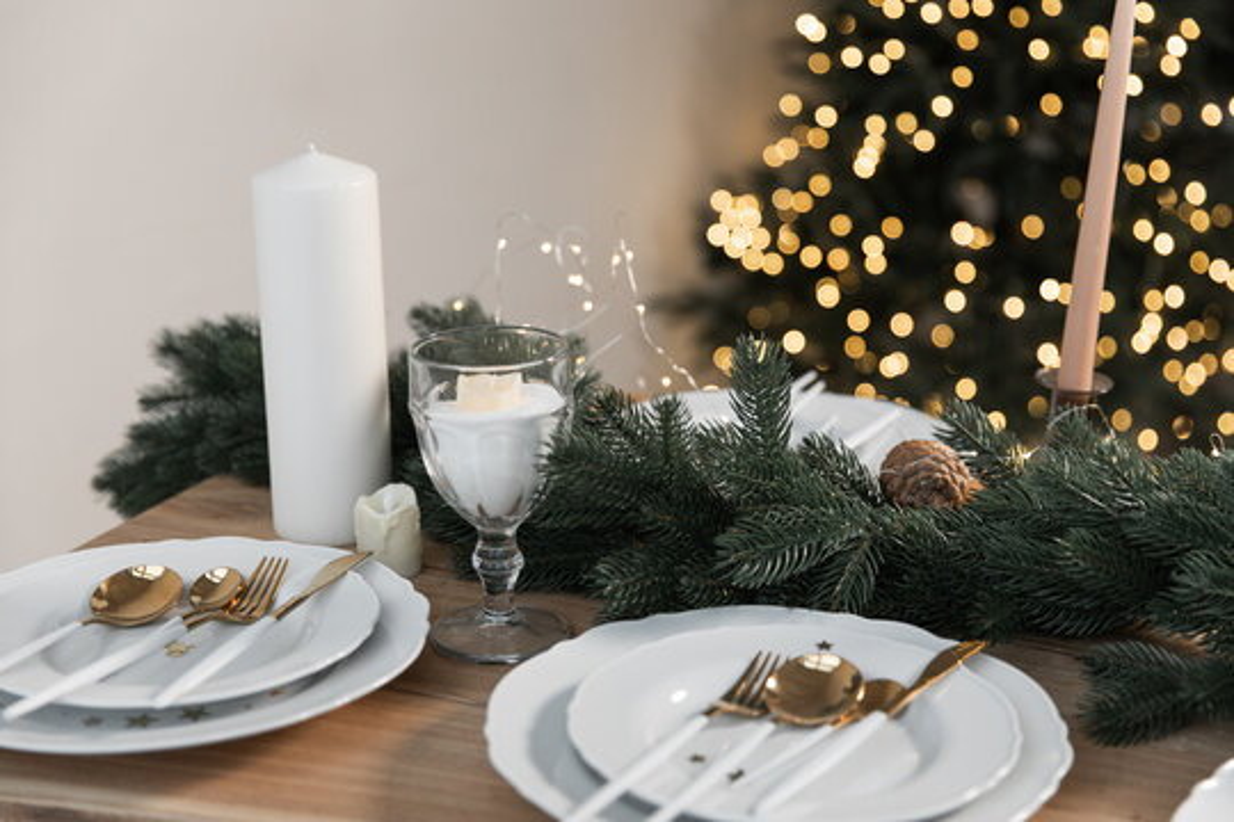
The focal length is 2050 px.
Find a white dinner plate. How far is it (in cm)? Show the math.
Location: (832, 421)
Endpoints: (682, 400), (933, 432)
Apparent size = √((933 - 682)² + (432 - 400)²) = 253 px
Real size ≈ 15.4 cm
Depth = focal length · real size / apparent size = 2050 · 15.4 / 253 = 124.8 cm
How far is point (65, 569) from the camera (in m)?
1.053
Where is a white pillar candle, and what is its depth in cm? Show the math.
Location: (323, 341)
Endpoints: (309, 149), (327, 542)
Apparent size = √((327 - 309)² + (542 - 149)²) = 393 px
Real size ≈ 21.9 cm
Depth = focal length · real size / apparent size = 2050 · 21.9 / 393 = 114.2 cm
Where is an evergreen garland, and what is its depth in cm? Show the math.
Location: (798, 521)
Endpoints: (149, 403), (1228, 594)
Apparent size = √((1228 - 149)² + (594 - 403)²) = 1096 px
Real size ≈ 55.0 cm
Depth = focal length · real size / apparent size = 2050 · 55.0 / 1096 = 102.9 cm
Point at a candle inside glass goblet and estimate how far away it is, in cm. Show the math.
Location: (490, 466)
Endpoints: (487, 327), (497, 661)
Apparent size = √((497 - 487)² + (661 - 327)²) = 334 px
Real size ≈ 16.6 cm
Depth = focal length · real size / apparent size = 2050 · 16.6 / 334 = 101.9 cm
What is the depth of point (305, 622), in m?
1.001
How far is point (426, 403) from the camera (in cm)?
101.7
